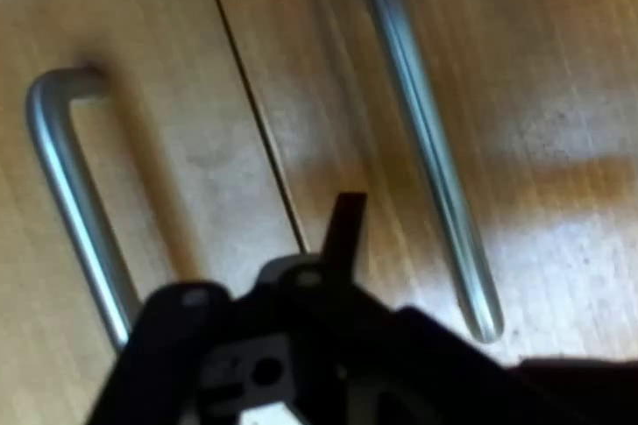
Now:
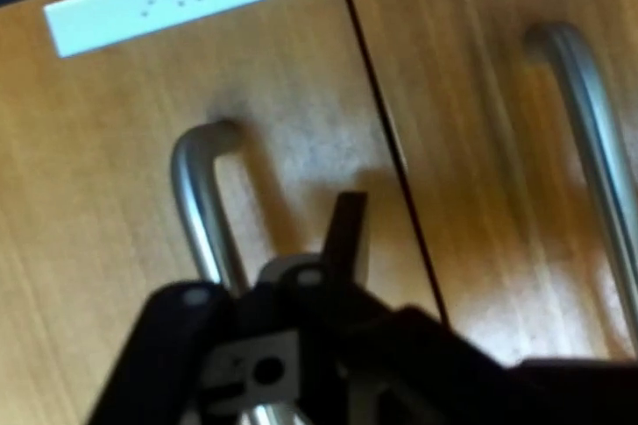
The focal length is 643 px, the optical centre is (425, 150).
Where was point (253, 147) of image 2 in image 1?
[119, 92]
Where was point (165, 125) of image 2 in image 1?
[33, 71]
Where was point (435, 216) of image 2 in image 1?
[288, 152]
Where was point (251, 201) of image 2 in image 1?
[118, 142]
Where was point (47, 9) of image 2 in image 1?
out of view
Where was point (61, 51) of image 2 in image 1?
out of view
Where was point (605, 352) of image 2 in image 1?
[442, 270]
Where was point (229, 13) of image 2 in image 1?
out of view
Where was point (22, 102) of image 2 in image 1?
out of view
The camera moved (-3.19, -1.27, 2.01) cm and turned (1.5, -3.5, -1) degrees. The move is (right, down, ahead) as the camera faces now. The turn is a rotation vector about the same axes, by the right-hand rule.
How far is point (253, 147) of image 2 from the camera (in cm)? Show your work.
In image 1: (119, 92)
Lens distortion: small
Without the rotation = (119, 92) rotated by (-1.5, 3.5, 1) degrees = (167, 105)
Shift in x = 167 - 253 = -86 px
Pixels from centre = 167 - 425 = -258 px
Depth = (focal length · move right - pixels from centre · move ahead) / shift = (643 · (-3.19) - (-258) · 2.01) / (-86) = (-2051.17 - (-518.58)) / (-86) = -1532.59 / (-86) = 17.8 cm
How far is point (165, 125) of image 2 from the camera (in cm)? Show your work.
In image 1: (33, 71)
Lens distortion: small
Without the rotation = (33, 71) rotated by (-1.5, 3.5, 1) degrees = (87, 84)
Shift in x = 87 - 165 = -78 px
Pixels from centre = 87 - 425 = -338 px
Depth = (focal length · move right - pixels from centre · move ahead) / shift = (643 · (-3.19) - (-338) · 2.01) / (-78) = (-2051.17 - (-679.38)) / (-78) = -1371.79 / (-78) = 17.6 cm
